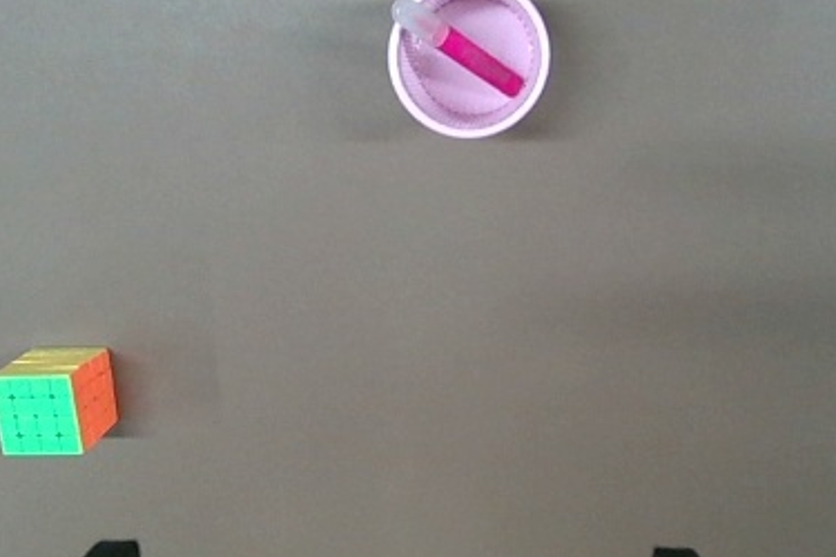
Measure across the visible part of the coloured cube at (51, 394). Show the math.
Real size ≈ 8.0 cm
Endpoints: (48, 347), (57, 454)
Size in the image = √((57 - 48)² + (454 - 347)²) = 107 px
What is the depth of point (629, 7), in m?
0.559
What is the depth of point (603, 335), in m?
0.615
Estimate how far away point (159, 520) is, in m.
0.674
